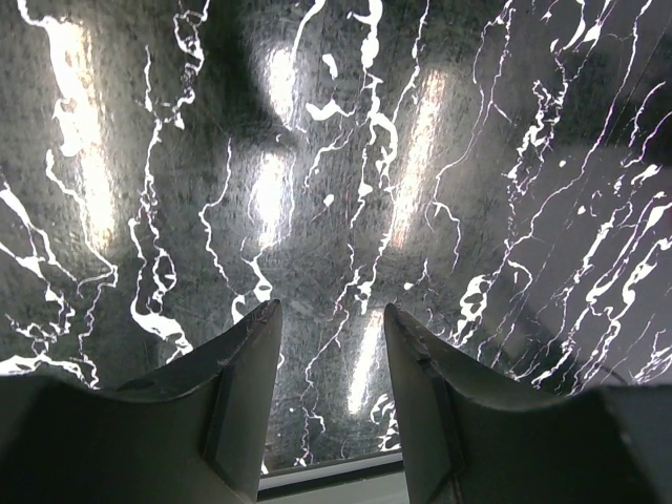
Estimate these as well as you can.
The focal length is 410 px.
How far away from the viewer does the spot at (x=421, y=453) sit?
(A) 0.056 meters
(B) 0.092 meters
(B)
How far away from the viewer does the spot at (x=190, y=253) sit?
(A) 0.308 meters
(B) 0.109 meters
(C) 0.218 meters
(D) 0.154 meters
(C)
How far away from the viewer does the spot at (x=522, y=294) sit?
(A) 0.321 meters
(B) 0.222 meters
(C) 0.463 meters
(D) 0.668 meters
(A)
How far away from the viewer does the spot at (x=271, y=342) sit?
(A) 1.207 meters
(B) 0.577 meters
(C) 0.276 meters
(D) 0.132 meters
(D)
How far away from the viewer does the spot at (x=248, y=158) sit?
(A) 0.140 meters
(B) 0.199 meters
(B)
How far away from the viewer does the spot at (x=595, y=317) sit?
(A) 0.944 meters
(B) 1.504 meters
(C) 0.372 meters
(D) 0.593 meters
(C)
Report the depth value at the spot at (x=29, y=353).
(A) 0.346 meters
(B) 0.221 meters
(B)
